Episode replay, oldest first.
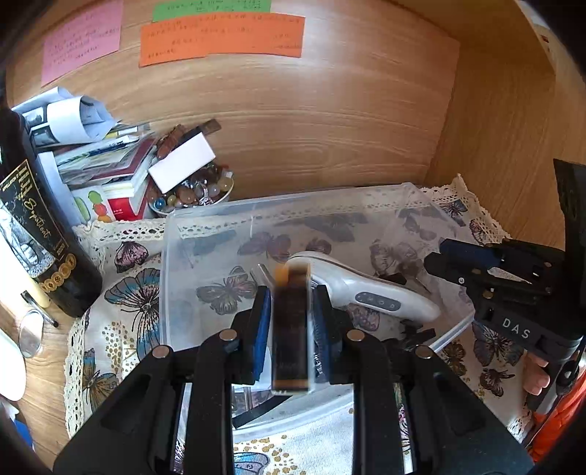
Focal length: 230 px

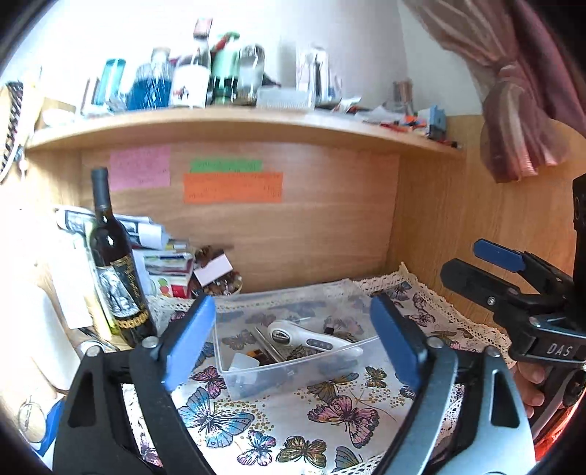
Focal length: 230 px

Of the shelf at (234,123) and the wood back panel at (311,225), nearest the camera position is the shelf.
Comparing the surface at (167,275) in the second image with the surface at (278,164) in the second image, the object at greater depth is the surface at (278,164) in the second image.
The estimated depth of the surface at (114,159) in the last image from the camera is 33.6 cm.
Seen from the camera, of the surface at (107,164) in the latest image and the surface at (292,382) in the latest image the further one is the surface at (107,164) in the latest image.
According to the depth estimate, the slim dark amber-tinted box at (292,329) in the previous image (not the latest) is 10.3 cm from the camera.
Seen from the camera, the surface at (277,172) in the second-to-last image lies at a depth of 33.2 cm.
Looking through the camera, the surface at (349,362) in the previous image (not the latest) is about 7.1 cm away.
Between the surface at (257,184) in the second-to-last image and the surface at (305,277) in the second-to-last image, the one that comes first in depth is the surface at (305,277) in the second-to-last image.
